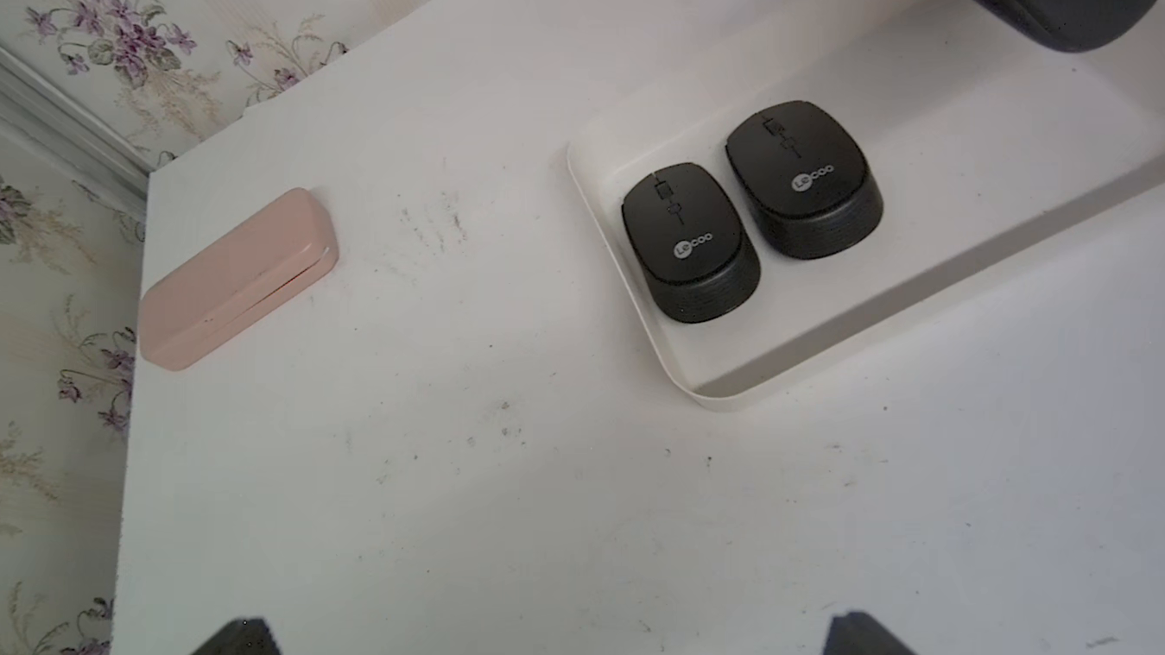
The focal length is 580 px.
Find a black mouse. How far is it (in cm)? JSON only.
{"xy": [690, 240], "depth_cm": 30.7}
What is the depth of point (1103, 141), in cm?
28.1
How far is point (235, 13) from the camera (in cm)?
52.9
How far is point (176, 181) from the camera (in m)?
0.567
